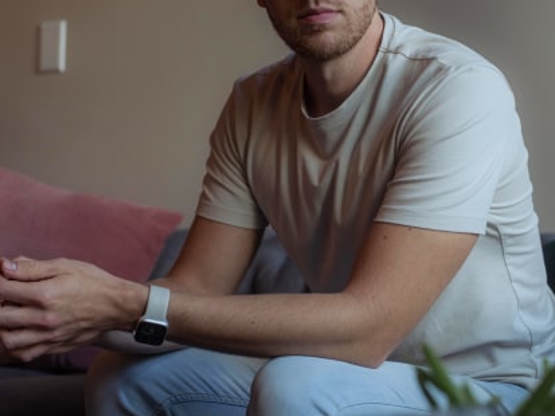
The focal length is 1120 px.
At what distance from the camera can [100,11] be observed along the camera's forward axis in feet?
9.39

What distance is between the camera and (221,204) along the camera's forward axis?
1.86 m

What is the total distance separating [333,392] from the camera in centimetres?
136

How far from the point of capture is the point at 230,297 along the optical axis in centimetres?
146

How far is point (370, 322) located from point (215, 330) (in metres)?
0.20

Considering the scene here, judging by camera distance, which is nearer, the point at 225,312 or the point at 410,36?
the point at 225,312

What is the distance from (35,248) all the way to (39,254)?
21mm

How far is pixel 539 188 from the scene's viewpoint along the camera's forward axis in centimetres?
220

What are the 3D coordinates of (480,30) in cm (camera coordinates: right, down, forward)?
(42, -36, 227)

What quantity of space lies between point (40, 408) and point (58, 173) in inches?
43.3

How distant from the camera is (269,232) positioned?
2.33 m

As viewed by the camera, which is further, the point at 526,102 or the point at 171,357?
the point at 526,102

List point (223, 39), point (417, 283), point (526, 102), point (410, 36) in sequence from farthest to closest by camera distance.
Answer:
1. point (223, 39)
2. point (526, 102)
3. point (410, 36)
4. point (417, 283)

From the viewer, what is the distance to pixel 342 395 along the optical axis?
4.48 ft

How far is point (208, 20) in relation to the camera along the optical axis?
8.77 feet

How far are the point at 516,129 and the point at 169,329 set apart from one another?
1.86 feet

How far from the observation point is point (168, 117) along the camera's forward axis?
8.98 feet

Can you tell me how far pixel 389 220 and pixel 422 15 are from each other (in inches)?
39.9

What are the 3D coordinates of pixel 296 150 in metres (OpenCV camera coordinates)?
(0.03, -0.09, 1.73)

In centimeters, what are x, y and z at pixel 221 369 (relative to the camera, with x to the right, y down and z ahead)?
(-8, 24, 165)

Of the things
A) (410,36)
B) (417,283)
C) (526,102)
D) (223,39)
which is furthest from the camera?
(223,39)

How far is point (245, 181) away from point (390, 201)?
439mm

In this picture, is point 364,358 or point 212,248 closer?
point 364,358
